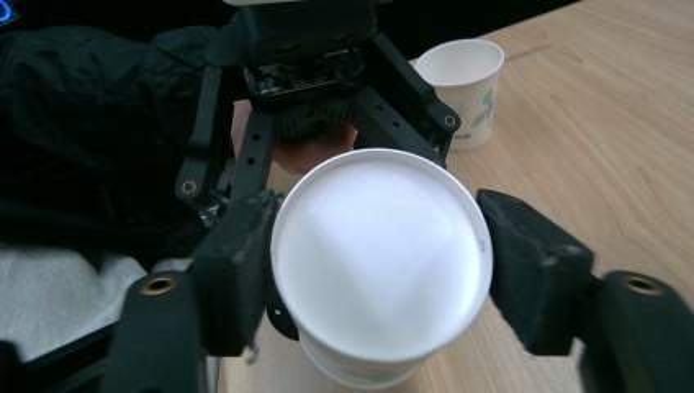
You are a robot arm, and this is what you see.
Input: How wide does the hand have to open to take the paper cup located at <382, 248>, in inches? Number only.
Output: 2.2
